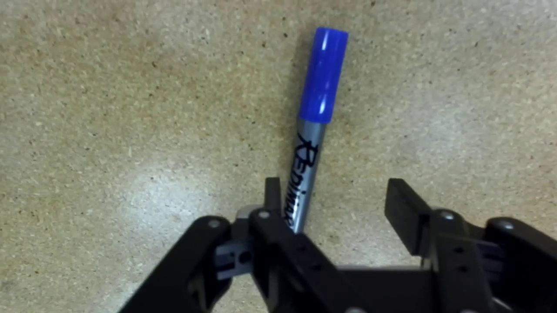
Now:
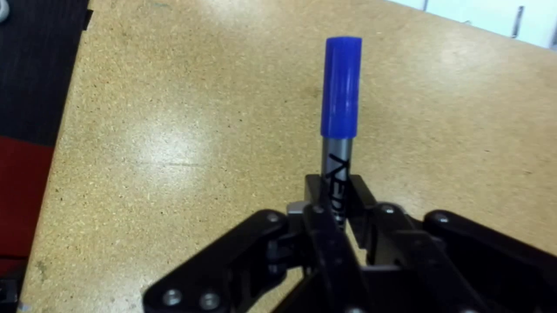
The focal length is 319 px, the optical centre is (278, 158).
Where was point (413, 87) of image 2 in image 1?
out of view
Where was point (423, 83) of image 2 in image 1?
out of view
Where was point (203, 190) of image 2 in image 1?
[219, 150]
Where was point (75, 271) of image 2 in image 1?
[41, 240]
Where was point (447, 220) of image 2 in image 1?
on the gripper
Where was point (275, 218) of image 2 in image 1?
on the gripper
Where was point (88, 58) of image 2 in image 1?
out of view
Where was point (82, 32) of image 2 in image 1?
out of view
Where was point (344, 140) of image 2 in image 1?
moved
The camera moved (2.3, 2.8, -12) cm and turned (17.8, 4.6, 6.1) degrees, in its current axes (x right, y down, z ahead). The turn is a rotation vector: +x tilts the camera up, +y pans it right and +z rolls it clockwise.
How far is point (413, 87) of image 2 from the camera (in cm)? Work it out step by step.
In image 1: out of view, so can't triangulate
Estimated depth ≈ 32.2 cm
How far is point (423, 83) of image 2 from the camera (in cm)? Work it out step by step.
In image 1: out of view, so can't triangulate
Estimated depth ≈ 32.3 cm
